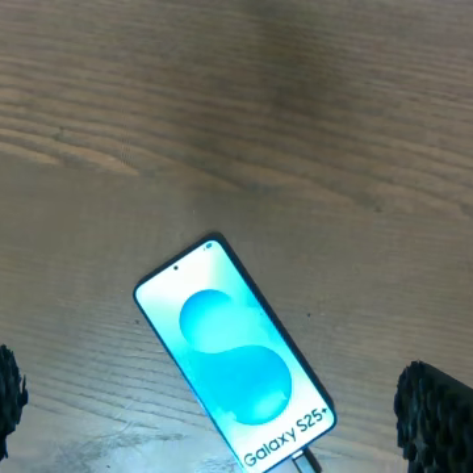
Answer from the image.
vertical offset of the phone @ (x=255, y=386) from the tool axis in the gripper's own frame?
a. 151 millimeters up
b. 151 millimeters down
b.
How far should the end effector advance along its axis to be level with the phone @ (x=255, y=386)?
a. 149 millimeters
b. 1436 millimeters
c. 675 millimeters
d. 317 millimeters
a.
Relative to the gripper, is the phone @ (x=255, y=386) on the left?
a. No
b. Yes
a.
